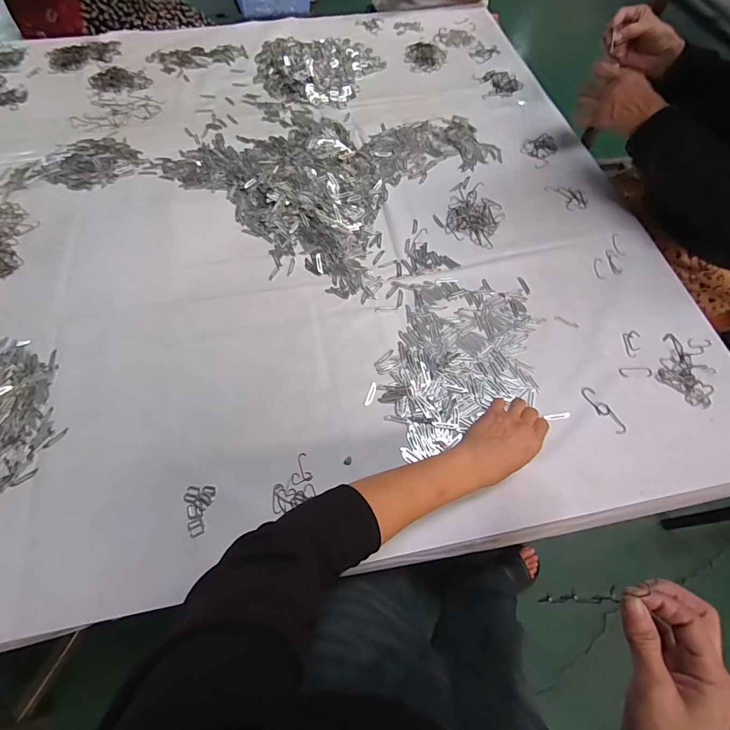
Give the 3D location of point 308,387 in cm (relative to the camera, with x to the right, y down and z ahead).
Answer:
(-7.5, 3.0, 53.8)

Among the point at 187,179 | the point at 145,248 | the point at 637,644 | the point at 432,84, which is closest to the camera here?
the point at 637,644

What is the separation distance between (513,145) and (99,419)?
811mm

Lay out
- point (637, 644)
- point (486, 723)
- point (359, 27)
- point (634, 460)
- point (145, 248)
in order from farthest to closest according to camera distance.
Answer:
1. point (359, 27)
2. point (145, 248)
3. point (634, 460)
4. point (486, 723)
5. point (637, 644)

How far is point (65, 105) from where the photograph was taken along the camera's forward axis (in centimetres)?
80.6

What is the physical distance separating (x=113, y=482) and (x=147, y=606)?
14.7 centimetres

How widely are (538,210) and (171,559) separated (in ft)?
2.41

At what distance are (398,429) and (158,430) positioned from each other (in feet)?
1.00

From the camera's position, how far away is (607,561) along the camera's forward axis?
45.23 inches

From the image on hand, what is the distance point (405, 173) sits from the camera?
28.47 inches

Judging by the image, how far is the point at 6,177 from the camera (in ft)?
2.35

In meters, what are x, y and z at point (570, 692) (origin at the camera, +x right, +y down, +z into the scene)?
(0.479, 0.766, 0.945)

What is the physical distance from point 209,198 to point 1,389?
0.42m

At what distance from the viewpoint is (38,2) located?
0.97 meters

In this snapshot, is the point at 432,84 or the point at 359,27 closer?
the point at 432,84

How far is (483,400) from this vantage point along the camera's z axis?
528mm

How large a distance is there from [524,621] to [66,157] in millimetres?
1442

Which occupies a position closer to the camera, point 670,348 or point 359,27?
point 670,348

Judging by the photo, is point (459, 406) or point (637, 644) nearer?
point (637, 644)

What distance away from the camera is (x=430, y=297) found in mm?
604

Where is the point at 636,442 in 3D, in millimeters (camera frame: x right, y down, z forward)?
(340, 97, 505)

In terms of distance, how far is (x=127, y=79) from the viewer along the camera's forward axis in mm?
843

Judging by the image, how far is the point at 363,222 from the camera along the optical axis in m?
0.67
